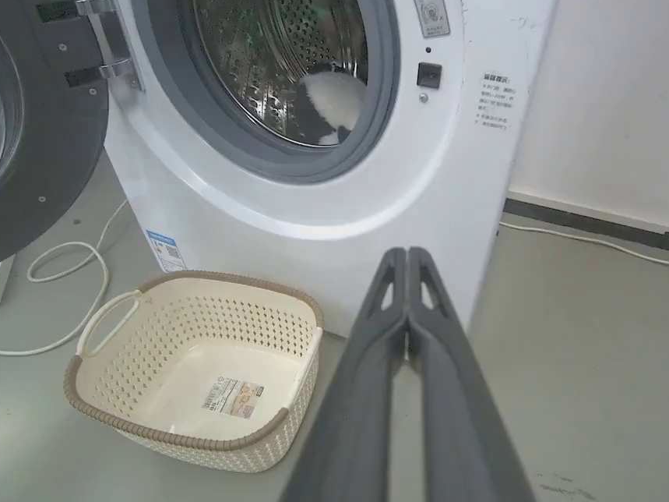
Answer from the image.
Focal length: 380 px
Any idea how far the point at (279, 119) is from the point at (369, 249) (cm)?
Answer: 32.9 cm.
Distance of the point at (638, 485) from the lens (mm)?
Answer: 480 mm.
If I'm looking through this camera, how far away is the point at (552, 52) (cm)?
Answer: 68.8 cm.
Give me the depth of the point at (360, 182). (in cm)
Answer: 47.2 cm.
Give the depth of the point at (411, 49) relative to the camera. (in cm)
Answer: 34.7 cm.
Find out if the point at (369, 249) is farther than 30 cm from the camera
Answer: Yep.
